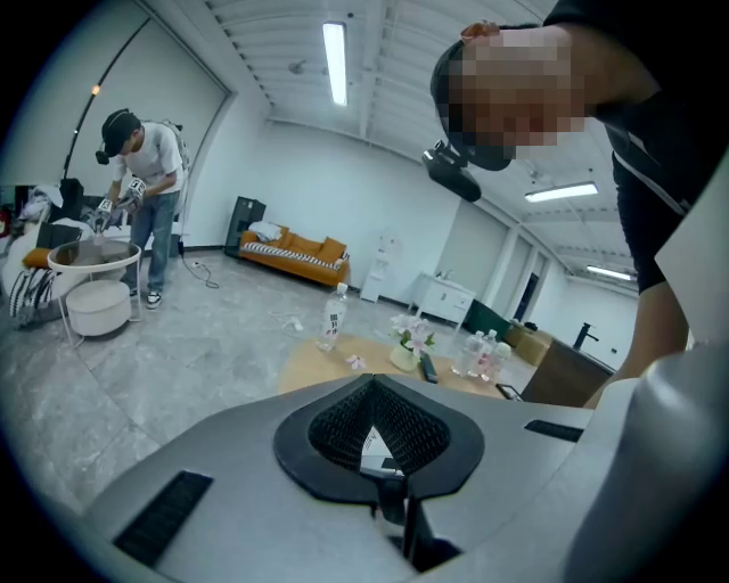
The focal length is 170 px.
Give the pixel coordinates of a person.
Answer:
(137, 194)

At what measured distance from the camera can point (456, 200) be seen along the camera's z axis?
2924 mm

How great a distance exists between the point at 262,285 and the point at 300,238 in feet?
3.816

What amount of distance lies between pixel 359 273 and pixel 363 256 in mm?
323

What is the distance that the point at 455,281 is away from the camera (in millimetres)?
3414

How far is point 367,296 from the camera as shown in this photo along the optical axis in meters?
2.970

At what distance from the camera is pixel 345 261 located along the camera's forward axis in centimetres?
280.9

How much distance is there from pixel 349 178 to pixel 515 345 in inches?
190.81

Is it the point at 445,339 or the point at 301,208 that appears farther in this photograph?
the point at 301,208

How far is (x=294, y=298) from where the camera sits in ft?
6.342

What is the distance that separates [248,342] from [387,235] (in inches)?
99.69

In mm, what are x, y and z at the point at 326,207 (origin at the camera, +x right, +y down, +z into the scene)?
(-747, -1467, 2798)

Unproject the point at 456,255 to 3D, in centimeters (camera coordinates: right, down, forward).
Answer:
(177.7, -73.1, 326.2)

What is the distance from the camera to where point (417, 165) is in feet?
8.875

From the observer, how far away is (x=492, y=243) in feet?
10.769

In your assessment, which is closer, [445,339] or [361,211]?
[445,339]

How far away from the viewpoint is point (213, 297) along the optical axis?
49.19 inches

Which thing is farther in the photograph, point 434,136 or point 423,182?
point 423,182
